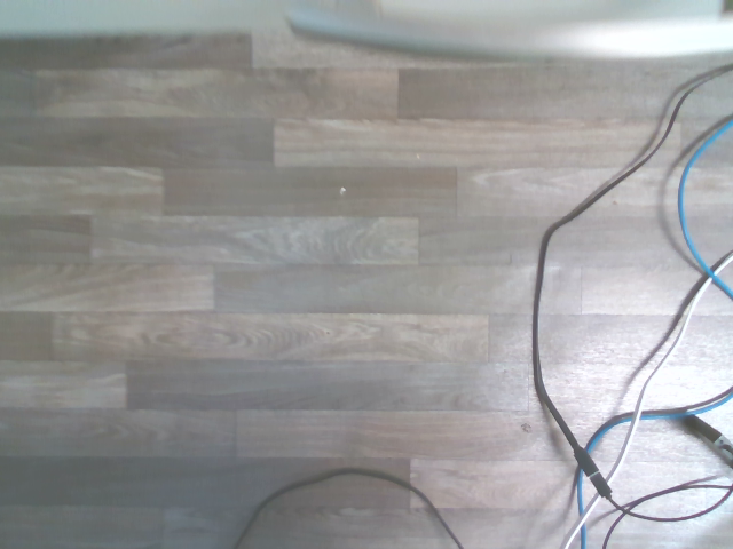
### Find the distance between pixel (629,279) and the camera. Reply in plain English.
It's about 931 millimetres away.

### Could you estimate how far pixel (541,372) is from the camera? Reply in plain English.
Estimated at 934 millimetres.

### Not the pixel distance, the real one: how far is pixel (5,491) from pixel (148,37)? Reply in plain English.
~650 millimetres

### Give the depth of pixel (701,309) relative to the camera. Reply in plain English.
Around 930 millimetres.

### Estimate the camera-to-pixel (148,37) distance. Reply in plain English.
Pixel (148,37) sits about 940 millimetres away.

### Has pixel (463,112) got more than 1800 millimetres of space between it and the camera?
Nope

